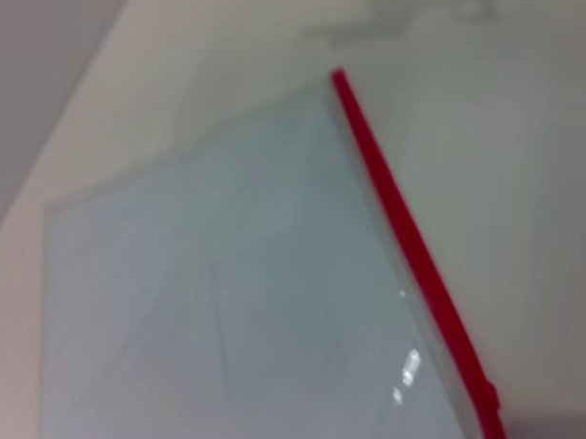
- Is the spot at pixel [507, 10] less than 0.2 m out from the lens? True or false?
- false
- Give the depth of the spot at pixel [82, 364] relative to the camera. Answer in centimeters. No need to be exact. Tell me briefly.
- Seen from the camera, the spot at pixel [82, 364] lies at a depth of 38 cm.
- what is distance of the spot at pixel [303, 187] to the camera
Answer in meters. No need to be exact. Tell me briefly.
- The z-distance from the camera to the spot at pixel [303, 187] is 0.38 m.
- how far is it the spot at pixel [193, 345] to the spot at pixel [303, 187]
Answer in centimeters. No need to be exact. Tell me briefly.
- Between the spot at pixel [193, 345] and the spot at pixel [303, 187], the distance is 12 cm.
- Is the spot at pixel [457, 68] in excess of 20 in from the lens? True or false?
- false
